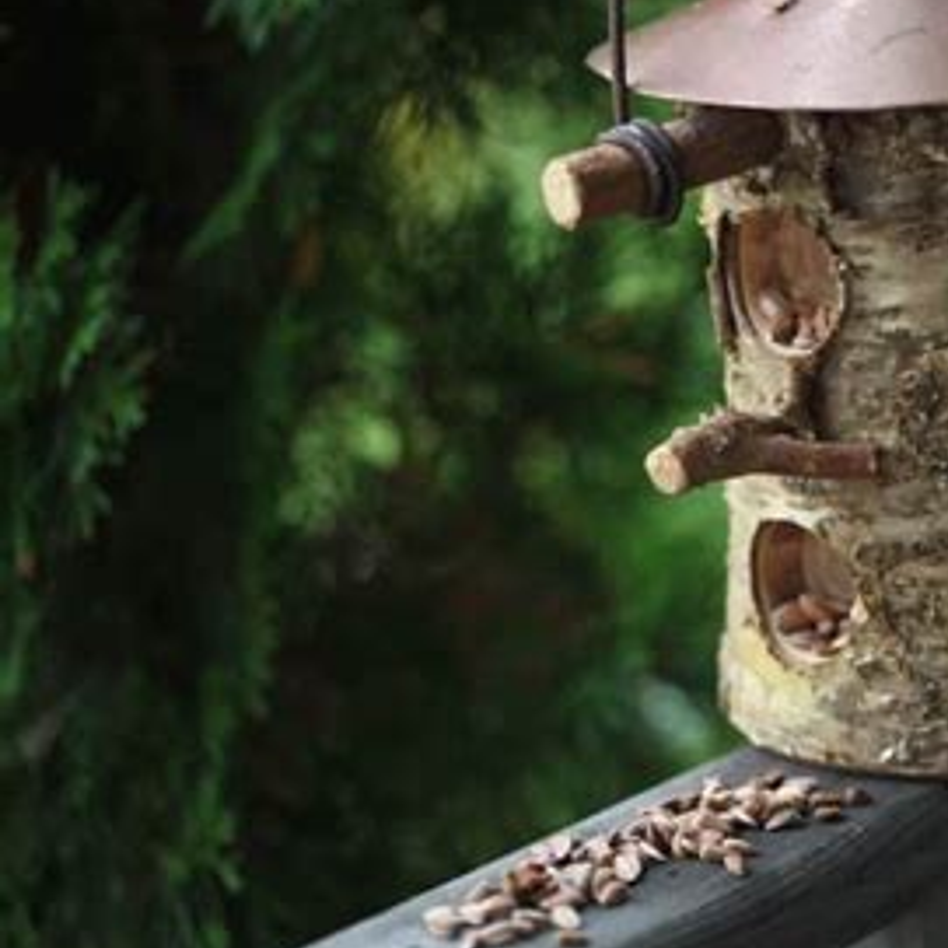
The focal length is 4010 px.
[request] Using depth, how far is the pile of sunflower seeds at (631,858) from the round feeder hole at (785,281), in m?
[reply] The pile of sunflower seeds at (631,858) and the round feeder hole at (785,281) are 0.166 m apart.
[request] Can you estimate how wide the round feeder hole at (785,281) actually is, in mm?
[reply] The round feeder hole at (785,281) is roughly 41 mm across.
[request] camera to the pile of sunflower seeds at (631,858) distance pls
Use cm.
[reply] From where the picture was taken, the pile of sunflower seeds at (631,858) is about 107.4 cm away.
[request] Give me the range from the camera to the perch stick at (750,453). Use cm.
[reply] The perch stick at (750,453) lies at roughly 106.9 cm from the camera.
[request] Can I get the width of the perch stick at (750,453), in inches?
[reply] In reality, the perch stick at (750,453) is 0.6 in wide.
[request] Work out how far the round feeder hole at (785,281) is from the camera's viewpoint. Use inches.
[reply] The camera sees the round feeder hole at (785,281) at a depth of 43.8 in.
